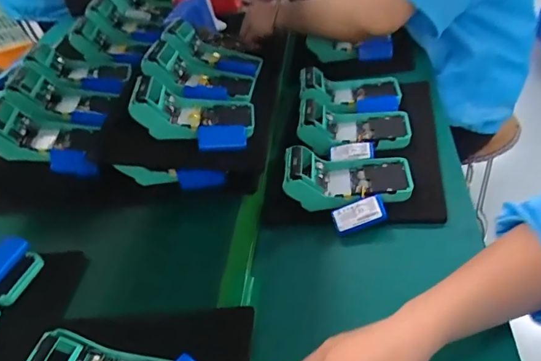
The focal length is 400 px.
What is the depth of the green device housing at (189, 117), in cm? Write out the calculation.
Edge pixels: (129, 101), (253, 133)
True size ≈ 18.8 cm
Size in pixels = √((253 − 129)² + (133 − 101)²) = 128 px
Distance from the camera = focal length × true size ÷ size in pixels = 400 × 18.8 ÷ 128 = 58.8 cm
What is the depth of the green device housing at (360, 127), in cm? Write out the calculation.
Edge pixels: (298, 124), (410, 140)
True size ≈ 17.6 cm
Size in pixels = √((410 − 298)² + (140 − 124)²) = 113 px
Distance from the camera = focal length × true size ÷ size in pixels = 400 × 17.6 ÷ 113 = 62.3 cm
